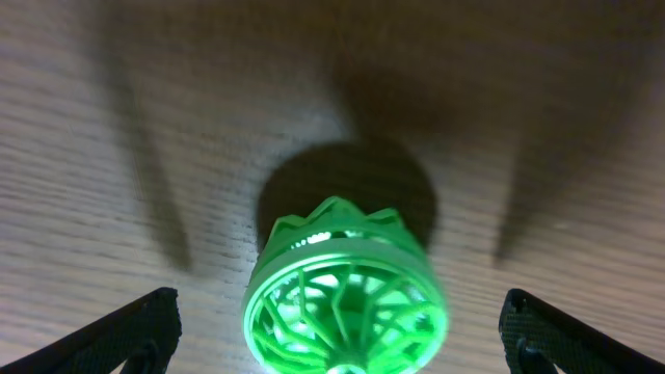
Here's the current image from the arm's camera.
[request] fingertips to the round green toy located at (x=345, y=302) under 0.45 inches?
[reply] no
